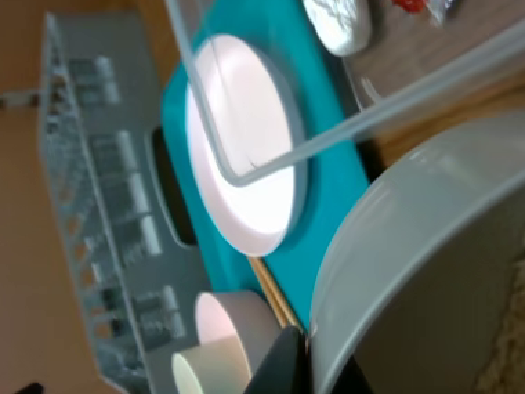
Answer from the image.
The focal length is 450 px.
Input: What move in the plane normal to the approach direction makes the tool tip face the teal tray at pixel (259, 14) head-on? Tell me briefly.
Output: The offset is 4.0 centimeters left and 4.9 centimeters up.
Input: Left or right: where is the white plate at pixel (254, 209) relative to the jaws? Tell me briefly.
Output: Should be left.
